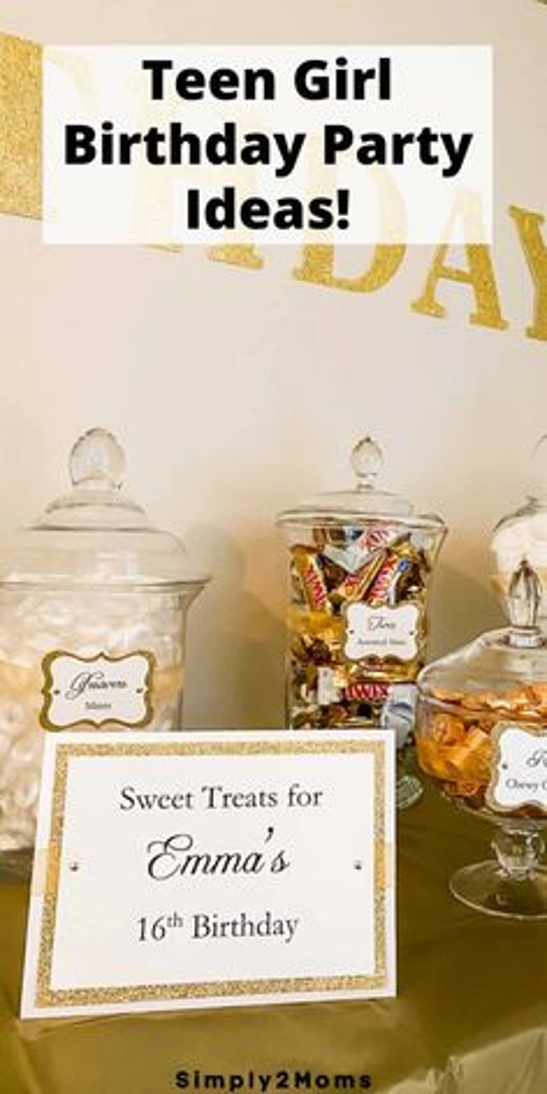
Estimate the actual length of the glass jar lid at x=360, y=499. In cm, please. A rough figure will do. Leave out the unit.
11
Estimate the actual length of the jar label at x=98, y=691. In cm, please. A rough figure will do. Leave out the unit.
6
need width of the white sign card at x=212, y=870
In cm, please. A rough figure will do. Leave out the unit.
18
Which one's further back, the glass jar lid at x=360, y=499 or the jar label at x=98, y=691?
glass jar lid
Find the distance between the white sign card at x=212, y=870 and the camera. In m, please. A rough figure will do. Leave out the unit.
0.71
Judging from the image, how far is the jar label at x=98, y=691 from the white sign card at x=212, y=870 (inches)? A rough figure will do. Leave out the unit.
5
